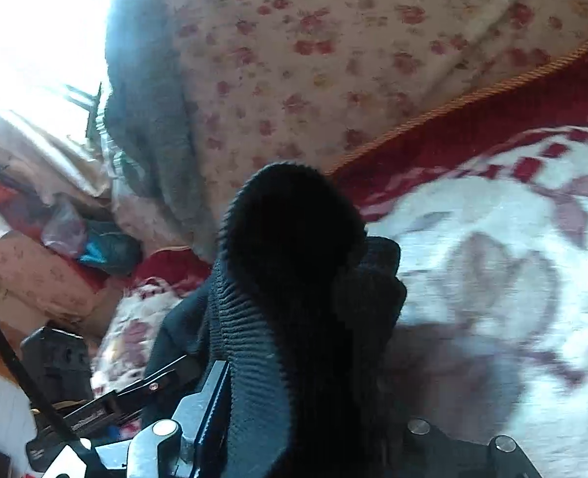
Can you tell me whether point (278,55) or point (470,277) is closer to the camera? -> point (470,277)
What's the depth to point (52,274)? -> 1263 mm
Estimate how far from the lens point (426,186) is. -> 234 mm
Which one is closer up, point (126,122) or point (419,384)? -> point (419,384)
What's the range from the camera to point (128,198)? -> 823 mm
